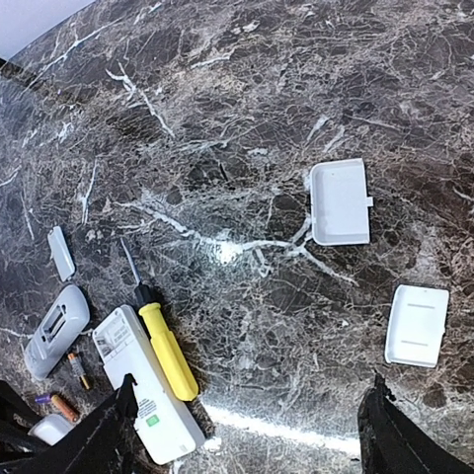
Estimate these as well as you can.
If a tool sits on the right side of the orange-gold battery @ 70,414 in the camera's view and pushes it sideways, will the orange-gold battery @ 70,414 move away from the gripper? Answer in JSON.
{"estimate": "yes"}
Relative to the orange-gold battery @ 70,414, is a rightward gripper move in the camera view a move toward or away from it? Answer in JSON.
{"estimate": "away from"}
